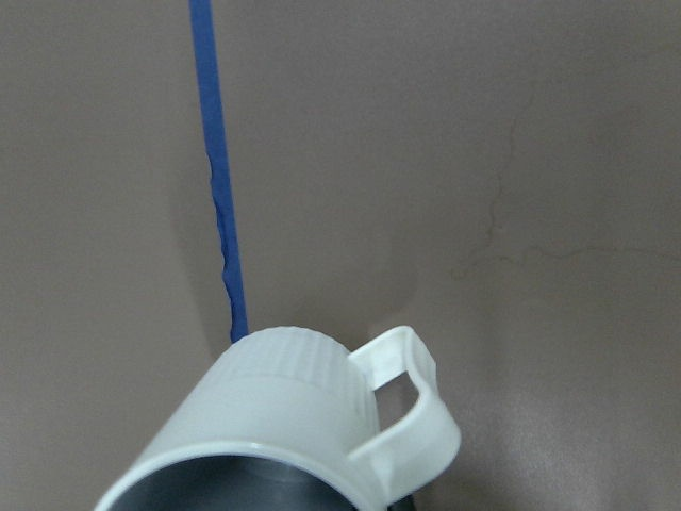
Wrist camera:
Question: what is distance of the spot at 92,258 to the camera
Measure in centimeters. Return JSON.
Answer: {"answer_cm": 24.3}

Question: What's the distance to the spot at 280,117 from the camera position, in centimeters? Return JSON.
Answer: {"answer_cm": 21.4}

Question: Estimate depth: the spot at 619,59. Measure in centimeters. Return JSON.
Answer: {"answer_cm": 18.8}

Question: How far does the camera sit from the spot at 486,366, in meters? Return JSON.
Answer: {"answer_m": 0.219}

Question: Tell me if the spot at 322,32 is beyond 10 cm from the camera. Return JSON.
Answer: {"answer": true}

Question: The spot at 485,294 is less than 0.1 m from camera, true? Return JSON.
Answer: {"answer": false}

